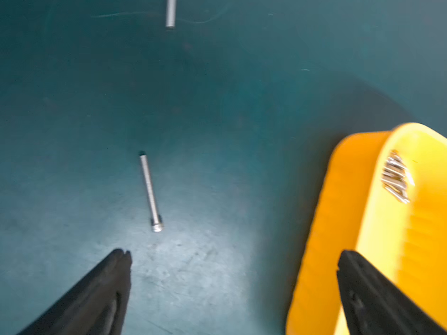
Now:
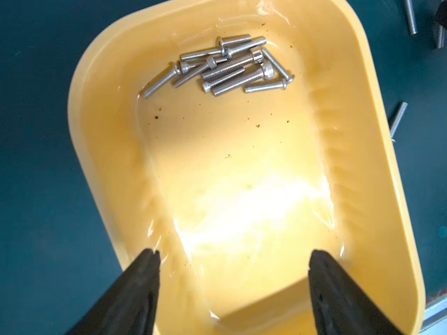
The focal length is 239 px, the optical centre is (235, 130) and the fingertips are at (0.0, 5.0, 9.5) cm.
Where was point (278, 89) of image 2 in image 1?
[397, 199]
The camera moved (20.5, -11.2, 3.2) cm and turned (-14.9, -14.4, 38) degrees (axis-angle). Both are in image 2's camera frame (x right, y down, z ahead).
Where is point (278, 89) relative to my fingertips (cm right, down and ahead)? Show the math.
In image 1: (397, 199)
Lens distortion: small
Without the rotation = (397, 199) rotated by (14.9, 14.4, -38) degrees = (496, -20)
Disparity in x = 496 - 278 = 218 px
Pixels from centre = 496 - 235 = 261 px
Depth = (focal length * move right - pixels from centre * move ahead) / disparity = (239 * 20.5 - 261 * 3.2) / 218 = (4899.5 - 835.2) / 218 = 4064.3 / 218 = 18.6 cm
Right of the camera ~ 3.3 cm
Down from the camera ~ -3.0 cm
From the fingertips = (right, down, depth) - fingertips = (3.3, -3.0, 18.6) - (0.0, 5.0, 9.5) = (3.3, -8.0, 9.1) cm
Would the fingertips close on that exact spot? no
